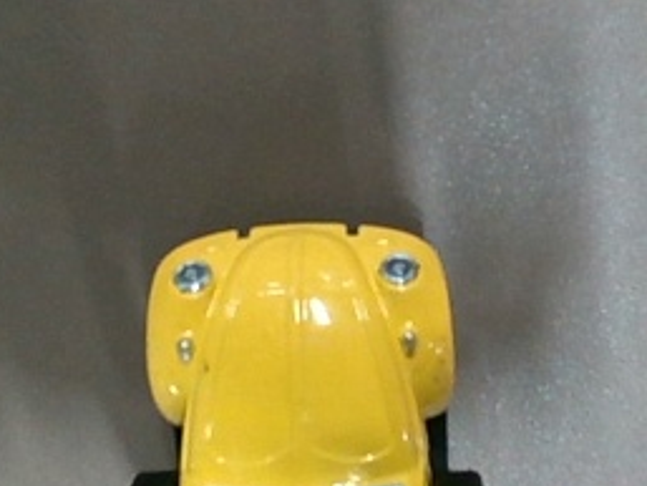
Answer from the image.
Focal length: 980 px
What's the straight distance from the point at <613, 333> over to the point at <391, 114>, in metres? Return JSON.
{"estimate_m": 0.052}
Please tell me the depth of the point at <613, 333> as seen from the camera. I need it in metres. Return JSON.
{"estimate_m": 0.160}
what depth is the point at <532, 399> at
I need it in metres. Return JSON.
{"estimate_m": 0.164}
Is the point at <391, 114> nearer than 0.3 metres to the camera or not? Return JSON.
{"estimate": true}
